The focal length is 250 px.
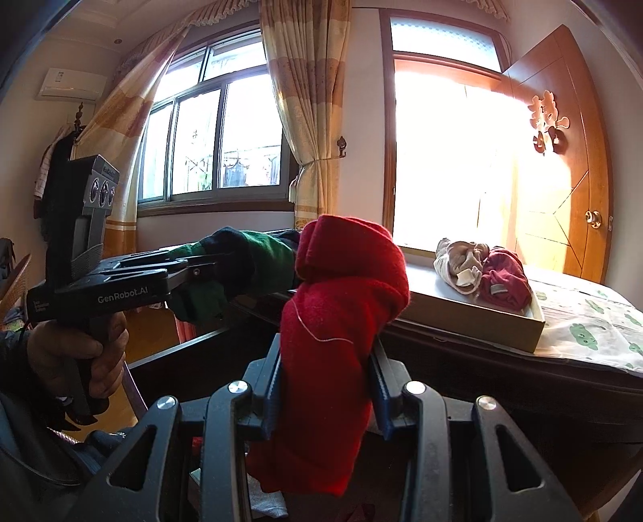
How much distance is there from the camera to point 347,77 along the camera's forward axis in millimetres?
1110

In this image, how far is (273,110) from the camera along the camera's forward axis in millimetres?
1333

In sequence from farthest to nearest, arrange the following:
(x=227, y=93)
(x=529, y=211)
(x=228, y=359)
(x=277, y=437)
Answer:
(x=227, y=93) → (x=529, y=211) → (x=228, y=359) → (x=277, y=437)

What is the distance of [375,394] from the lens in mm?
84

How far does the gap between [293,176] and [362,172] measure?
0.397 metres

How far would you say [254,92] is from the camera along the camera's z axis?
4.328 feet

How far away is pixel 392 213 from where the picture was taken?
1323 millimetres

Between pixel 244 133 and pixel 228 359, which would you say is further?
pixel 244 133

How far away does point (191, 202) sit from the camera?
156.8 centimetres

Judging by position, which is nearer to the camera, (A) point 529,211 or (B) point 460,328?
(B) point 460,328

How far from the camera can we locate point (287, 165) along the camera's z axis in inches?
53.24

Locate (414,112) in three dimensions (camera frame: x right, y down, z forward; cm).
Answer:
(55.7, -101.8, 121.1)

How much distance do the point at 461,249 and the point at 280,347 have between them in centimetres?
30.8

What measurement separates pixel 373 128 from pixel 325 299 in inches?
55.34

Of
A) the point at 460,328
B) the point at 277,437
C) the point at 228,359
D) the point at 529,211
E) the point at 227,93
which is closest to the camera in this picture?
the point at 277,437

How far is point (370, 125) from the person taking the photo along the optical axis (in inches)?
47.01

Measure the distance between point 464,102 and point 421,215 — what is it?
0.884 m

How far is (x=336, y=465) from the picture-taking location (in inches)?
3.31

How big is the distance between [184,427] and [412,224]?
1519 millimetres

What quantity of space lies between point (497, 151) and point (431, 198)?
0.623 meters

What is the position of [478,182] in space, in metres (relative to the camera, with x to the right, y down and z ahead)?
(0.974, -0.594, 1.261)

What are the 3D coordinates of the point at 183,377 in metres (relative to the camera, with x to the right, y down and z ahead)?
(-0.186, 0.133, 0.270)

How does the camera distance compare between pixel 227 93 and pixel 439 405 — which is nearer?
pixel 439 405
